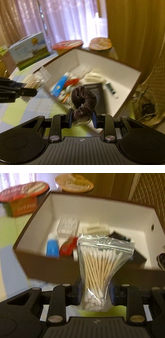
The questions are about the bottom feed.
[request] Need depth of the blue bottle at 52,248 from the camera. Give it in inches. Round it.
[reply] 15 inches
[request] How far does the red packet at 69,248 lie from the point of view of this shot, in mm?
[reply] 369 millimeters
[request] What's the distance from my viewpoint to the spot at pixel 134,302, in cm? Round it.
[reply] 8 centimeters
